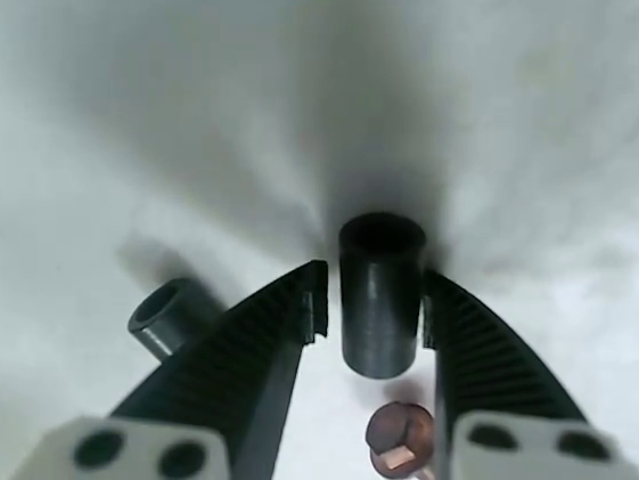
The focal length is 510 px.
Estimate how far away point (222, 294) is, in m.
0.141
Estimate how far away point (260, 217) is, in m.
0.124
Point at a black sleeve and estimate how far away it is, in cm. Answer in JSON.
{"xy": [382, 298], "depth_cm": 11.3}
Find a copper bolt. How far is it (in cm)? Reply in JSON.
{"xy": [399, 441], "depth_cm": 13.7}
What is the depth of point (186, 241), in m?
0.132
